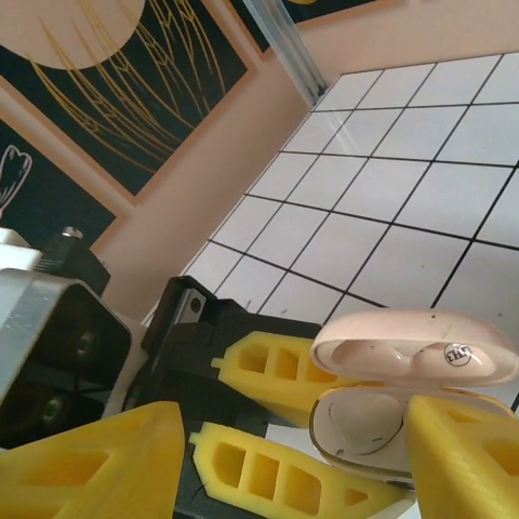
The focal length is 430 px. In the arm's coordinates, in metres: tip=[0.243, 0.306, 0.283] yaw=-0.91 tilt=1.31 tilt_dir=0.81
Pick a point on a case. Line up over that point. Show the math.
Case: at (409, 351)
Spot straight below the gripper: (345, 462)
Offset right in the image ≈ 0.024 m
Offset up in the image ≈ 0.022 m
Image right, in the arm's axes = (cos(yaw), sin(yaw)) = (cos(-0.91), sin(-0.91)) = (0.614, -0.790)
Image up, in the arm's axes = (-sin(yaw), cos(yaw)) = (0.790, 0.614)
Move = offset right × image right + offset up × image up = 0.024 × (0.614, -0.790) + 0.022 × (0.790, 0.614) = (0.032, -0.005) m
New position = tip + move = (0.243, 0.306) + (0.032, -0.005) = (0.275, 0.301) m
Length of the move = √(0.032² + (-0.005)²) = 0.032 m
Already lined up (within 0.02 m)? 0.032 ≥ 0.02, so no
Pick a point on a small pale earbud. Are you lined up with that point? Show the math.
Small pale earbud: at (368, 418)
Spot straight below the gripper: (345, 462)
Offset right in the image ≈ 0.008 m
Offset up in the image ≈ 0.009 m
Image right, in the arm's axes = (cos(yaw), sin(yaw)) = (cos(-0.91), sin(-0.91)) = (0.614, -0.790)
Image up, in the arm's axes = (-sin(yaw), cos(yaw)) = (0.790, 0.614)
Move = offset right × image right + offset up × image up = 0.008 × (0.614, -0.790) + 0.009 × (0.790, 0.614) = (0.012, -0.001) m
New position = tip + move = (0.243, 0.306) + (0.012, -0.001) = (0.255, 0.305) m
Length of the move = √(0.012² + (-0.001)²) = 0.012 m
Lined up (within 0.02 m)? 0.012 < 0.02, so yes
